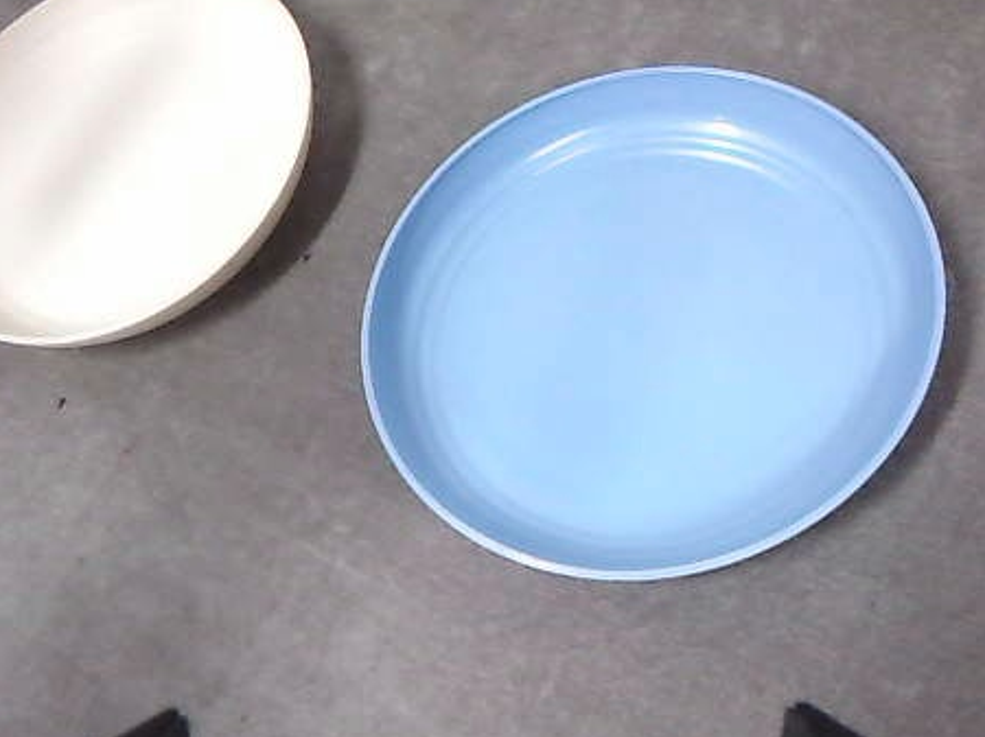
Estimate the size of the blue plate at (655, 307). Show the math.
True span ≈ 19.9 cm
Edge pixels: (390, 454), (916, 191)
Span in the image = √((916 − 390)² + (454 − 191)²) = 588 px
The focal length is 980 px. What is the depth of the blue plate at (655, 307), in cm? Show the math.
Depth = focal length × true span / span in the image = 980 × 19.9 / 588 = 33.2 cm
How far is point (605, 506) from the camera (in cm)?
34.3
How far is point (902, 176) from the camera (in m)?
0.333
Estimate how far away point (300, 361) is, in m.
0.399
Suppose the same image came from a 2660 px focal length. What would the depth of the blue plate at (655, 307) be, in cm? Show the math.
Depth = focal length × true span / span in the image = 2660 × 19.9 / 588 = 90.0 cm
